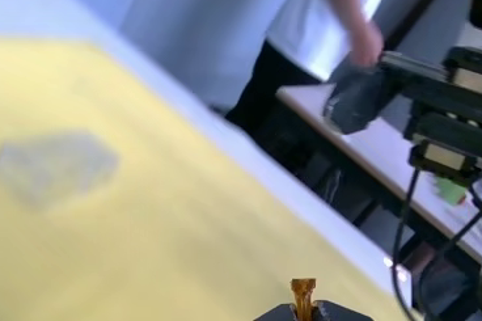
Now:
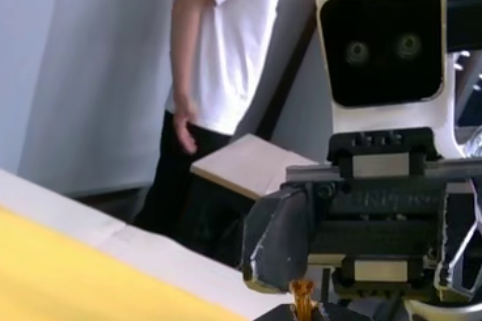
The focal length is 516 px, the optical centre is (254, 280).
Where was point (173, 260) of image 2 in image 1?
[246, 148]
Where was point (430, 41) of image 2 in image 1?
moved
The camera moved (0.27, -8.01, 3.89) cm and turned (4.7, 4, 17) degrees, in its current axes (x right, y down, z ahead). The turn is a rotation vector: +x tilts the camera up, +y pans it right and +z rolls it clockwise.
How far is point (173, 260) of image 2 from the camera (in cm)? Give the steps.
Same point in image 1: (246, 148)
Lens distortion: small
Without the rotation = (246, 148) rotated by (-4.7, -4, -17) degrees = (179, 204)
Disparity in y = 204 − 260 = -56 px
Pixels from centre = 204 − 280 = -76 px
Depth = (focal length × move down − pixels from centre × move ahead) / disparity = (516 × (-8.01) − (-76) × 3.89) / (-56) = (-4133.16 − (-295.64)) / (-56) = -3837.52 / (-56) = 68.5 cm
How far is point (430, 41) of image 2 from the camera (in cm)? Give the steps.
Same point in image 1: it moved, so can't triangulate
Depth ≈ 17.1 cm
